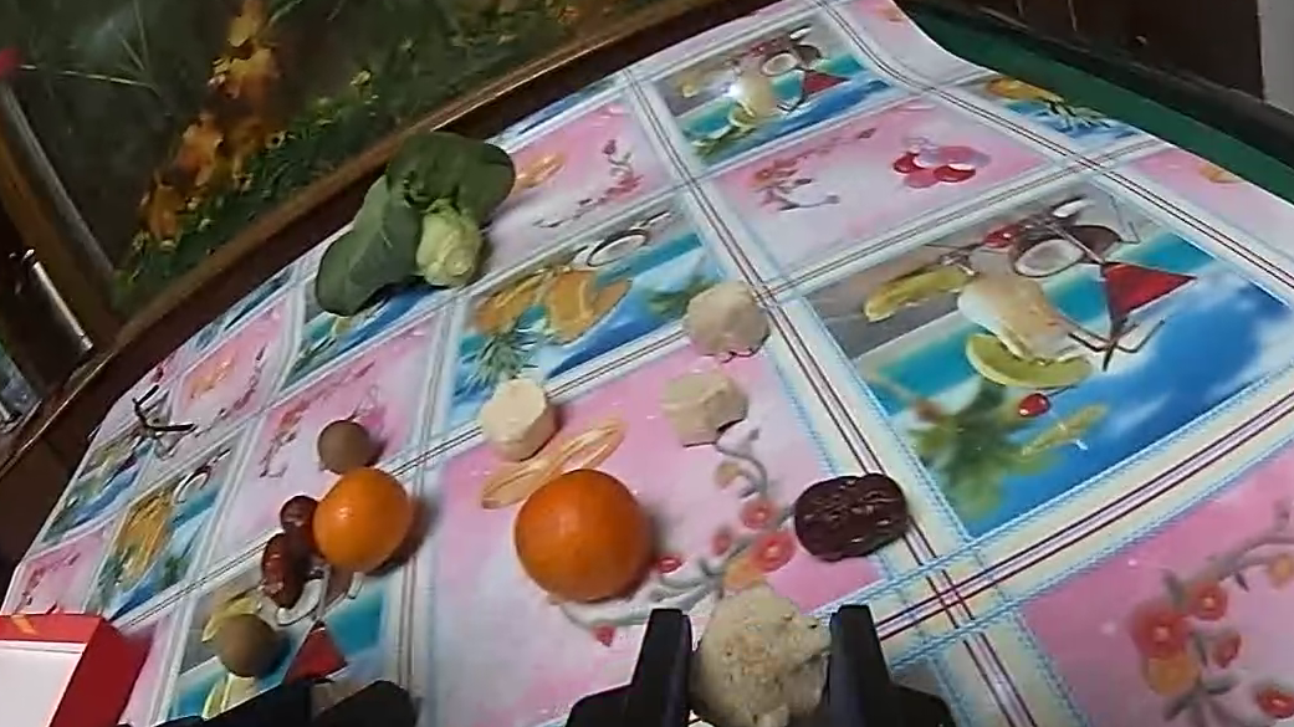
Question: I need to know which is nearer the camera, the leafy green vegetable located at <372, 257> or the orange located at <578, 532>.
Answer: orange

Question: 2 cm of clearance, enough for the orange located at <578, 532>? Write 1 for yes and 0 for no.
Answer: 0

